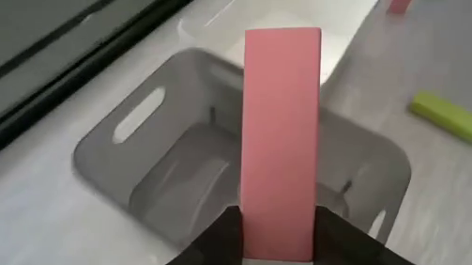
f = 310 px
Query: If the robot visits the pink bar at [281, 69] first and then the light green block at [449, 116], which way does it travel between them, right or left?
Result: Right
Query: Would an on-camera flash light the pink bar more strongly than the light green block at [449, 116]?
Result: Yes
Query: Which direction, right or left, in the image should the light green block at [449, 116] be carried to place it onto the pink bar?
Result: Left
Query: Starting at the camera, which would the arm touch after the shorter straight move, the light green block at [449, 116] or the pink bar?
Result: The pink bar
